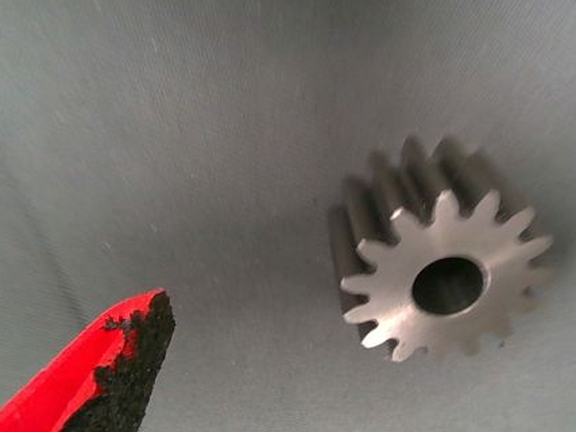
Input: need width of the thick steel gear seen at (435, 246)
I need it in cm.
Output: To grasp the thick steel gear seen at (435, 246), the gripper must open about 4.1 cm.
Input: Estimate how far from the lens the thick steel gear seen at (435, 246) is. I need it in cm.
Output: From where the picture was taken, the thick steel gear seen at (435, 246) is about 9.9 cm away.
